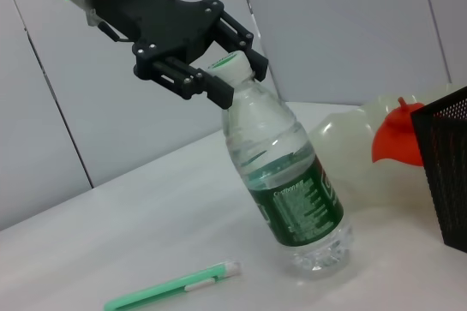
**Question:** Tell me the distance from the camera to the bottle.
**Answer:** It's about 388 mm away.

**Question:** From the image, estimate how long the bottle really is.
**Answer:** Around 185 mm long.

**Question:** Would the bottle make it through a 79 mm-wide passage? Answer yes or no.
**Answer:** Yes.

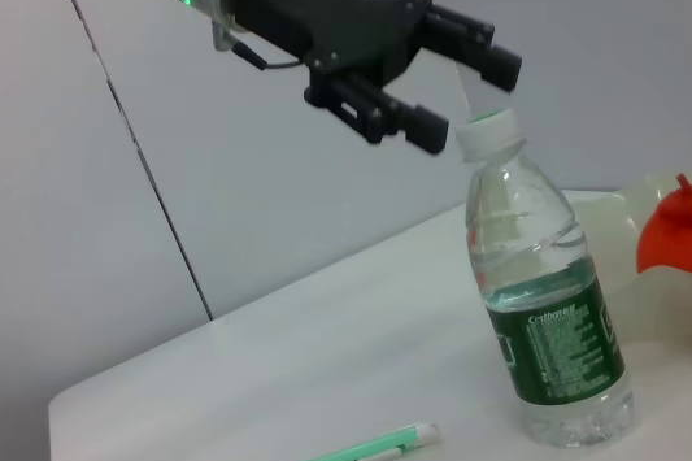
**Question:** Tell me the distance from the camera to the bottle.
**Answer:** It's about 391 mm away.

